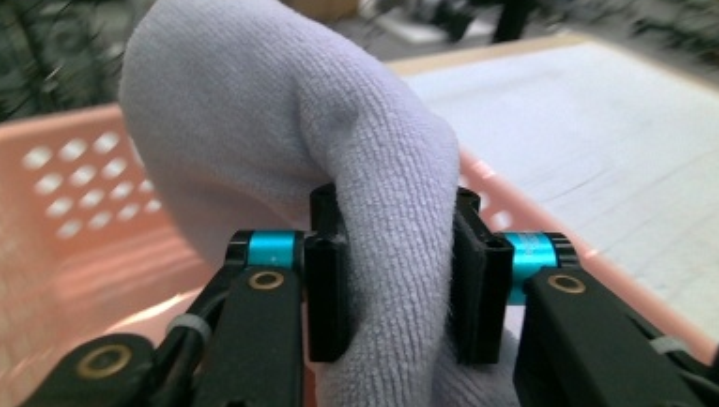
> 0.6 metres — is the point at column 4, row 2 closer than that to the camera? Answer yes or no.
no
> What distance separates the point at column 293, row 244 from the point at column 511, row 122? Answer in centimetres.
I'd say 40.5 centimetres.
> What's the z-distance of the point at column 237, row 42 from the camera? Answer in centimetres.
The point at column 237, row 42 sits about 9.6 centimetres away.
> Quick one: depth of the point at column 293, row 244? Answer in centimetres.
I'd say 8.2 centimetres.
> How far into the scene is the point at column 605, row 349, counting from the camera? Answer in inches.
The camera is 2.2 inches from the point at column 605, row 349.
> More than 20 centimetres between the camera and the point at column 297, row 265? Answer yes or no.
no
